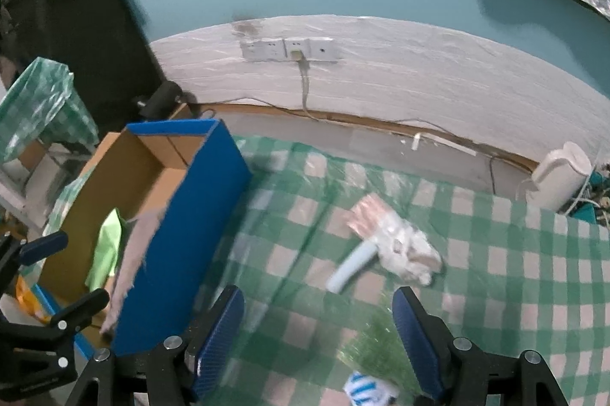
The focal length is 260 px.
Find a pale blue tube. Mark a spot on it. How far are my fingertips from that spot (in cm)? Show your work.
Where the fingertips would meet: at (319, 296), depth: about 12.9 cm
Pale blue tube: at (354, 264), depth: about 27.4 cm
Ahead = object depth - fingertip depth = 27.4 - 12.9 = 14.5 cm
Right of the fingertips: about 3.8 cm
Down from the fingertips: about 0.5 cm
Total distance = sqrt(ahead^2 + right^2 + down^2) = sqrt(14.5^2 + 3.8^2 + 0.5^2) = 15.0 cm
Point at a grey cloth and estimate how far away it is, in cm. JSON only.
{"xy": [132, 255], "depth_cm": 28.4}
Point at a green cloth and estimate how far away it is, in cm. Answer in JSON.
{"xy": [107, 242], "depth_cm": 32.0}
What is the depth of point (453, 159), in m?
0.785
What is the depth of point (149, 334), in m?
0.212
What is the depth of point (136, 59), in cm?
75.0
